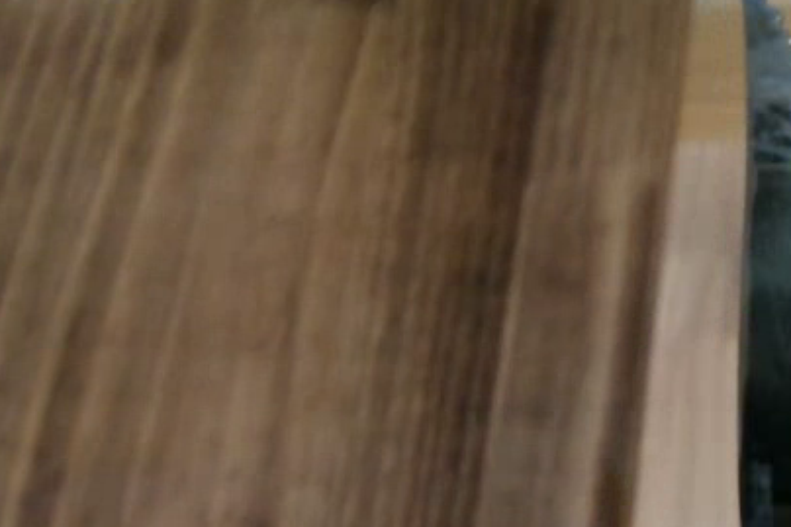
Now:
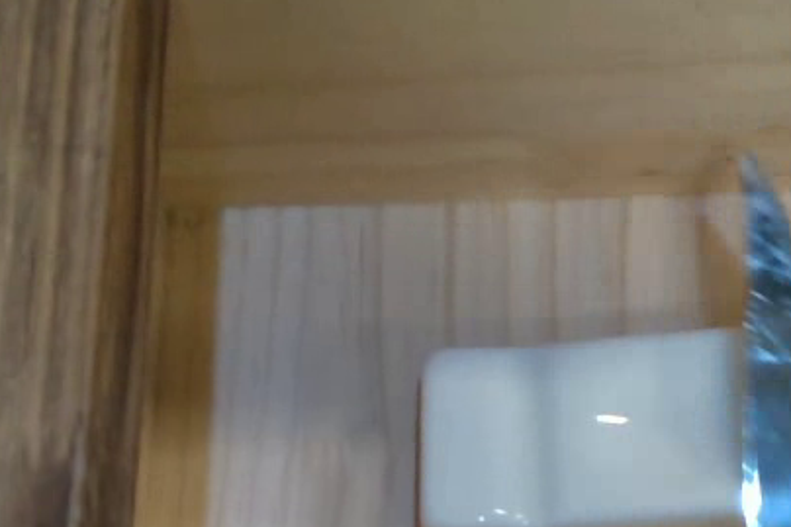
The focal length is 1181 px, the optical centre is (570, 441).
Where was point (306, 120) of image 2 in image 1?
[718, 86]
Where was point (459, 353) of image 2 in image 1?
hidden
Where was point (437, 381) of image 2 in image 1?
hidden
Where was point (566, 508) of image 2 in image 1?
out of view
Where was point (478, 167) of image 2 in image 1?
out of view
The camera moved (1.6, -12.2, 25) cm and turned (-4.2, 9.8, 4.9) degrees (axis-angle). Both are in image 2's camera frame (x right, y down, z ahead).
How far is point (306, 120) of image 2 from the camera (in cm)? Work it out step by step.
Same point in image 1: (718, 86)
Lens distortion: small
Corrected for the turn = (718, 86) rotated by (4.2, -9.8, -4.9) degrees = (481, -12)
Disparity in x = 481 - 306 = 175 px
Pixels from centre = 481 - 570 = -89 px
Depth = (focal length × move right - pixels from centre × move ahead) / disparity = (1181 × 1.6 - (-89) × 25) / 175 = (1889.6 - (-2225)) / 175 = 4114.6 / 175 = 23.5 cm
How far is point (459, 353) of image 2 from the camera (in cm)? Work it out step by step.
Same point in image 1: hidden, so can't triangulate
Estimated depth ≈ 25.1 cm
